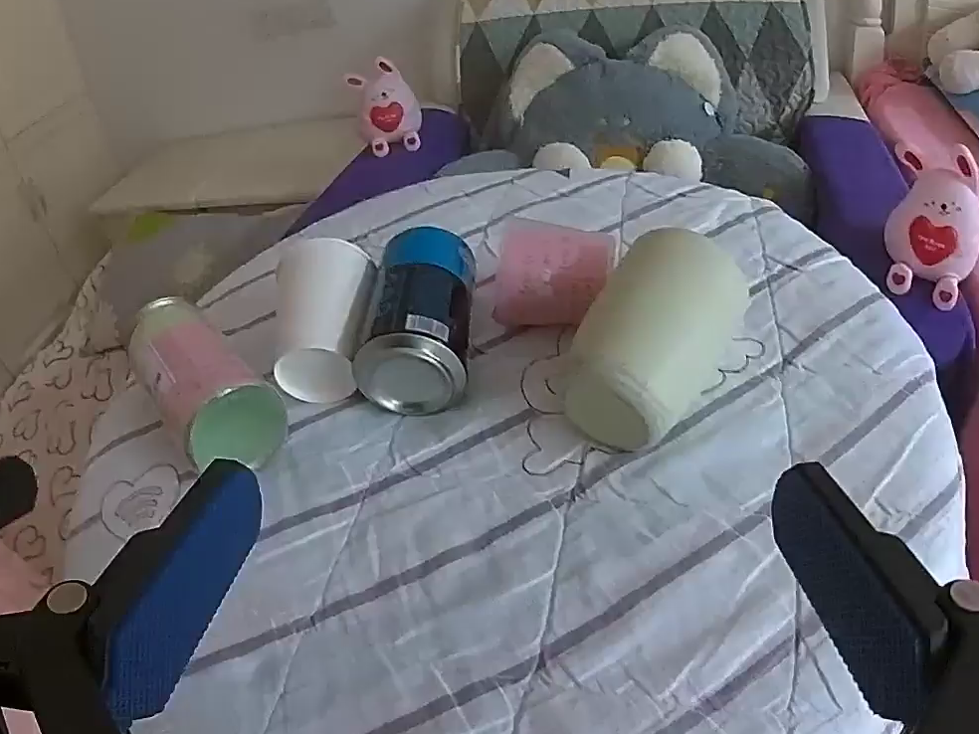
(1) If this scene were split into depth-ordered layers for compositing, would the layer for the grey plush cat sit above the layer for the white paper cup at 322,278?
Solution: No.
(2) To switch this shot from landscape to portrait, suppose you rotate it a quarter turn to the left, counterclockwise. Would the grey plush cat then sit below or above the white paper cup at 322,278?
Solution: Above.
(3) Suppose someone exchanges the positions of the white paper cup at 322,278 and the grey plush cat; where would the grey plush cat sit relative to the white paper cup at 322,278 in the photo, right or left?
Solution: Left.
